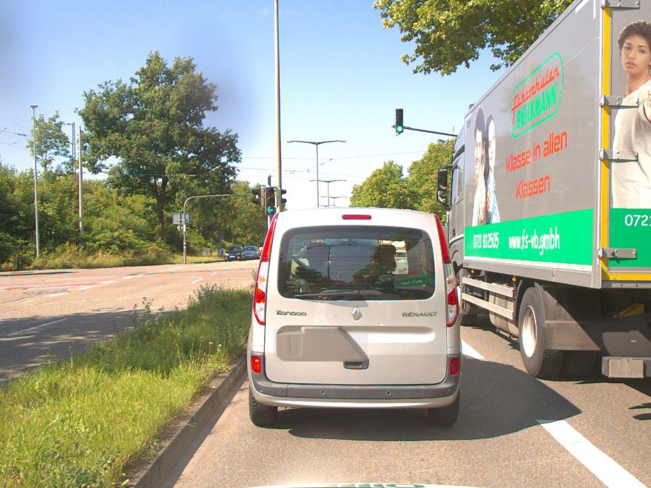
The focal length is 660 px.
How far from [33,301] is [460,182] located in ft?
48.2

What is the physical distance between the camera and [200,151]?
7332 centimetres

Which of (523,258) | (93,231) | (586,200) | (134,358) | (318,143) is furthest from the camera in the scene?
(318,143)

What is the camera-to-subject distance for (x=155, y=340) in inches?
328

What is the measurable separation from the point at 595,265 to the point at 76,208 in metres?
59.4

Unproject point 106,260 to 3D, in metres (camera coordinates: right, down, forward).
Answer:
(-15.53, 1.15, 46.98)

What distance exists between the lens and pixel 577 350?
7.13m

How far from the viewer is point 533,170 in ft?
25.1

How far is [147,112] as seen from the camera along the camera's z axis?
67.8m

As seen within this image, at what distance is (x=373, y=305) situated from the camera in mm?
4941

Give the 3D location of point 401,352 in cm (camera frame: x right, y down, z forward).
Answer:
(58, 78, 494)

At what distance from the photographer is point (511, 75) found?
8642mm

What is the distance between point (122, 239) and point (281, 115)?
101ft

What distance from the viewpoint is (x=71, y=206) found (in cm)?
5933

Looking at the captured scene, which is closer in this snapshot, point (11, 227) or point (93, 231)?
point (11, 227)

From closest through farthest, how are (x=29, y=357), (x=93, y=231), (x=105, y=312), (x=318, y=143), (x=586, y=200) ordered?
1. (x=586, y=200)
2. (x=29, y=357)
3. (x=105, y=312)
4. (x=93, y=231)
5. (x=318, y=143)

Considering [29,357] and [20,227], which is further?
[20,227]

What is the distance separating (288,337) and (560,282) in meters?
3.47

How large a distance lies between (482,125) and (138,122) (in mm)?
68717

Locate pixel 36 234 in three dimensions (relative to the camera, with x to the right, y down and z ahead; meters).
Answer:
(-19.42, -0.59, 44.58)

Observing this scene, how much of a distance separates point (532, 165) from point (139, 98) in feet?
232

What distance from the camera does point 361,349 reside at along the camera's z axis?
16.0 ft

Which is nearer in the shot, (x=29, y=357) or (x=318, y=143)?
(x=29, y=357)
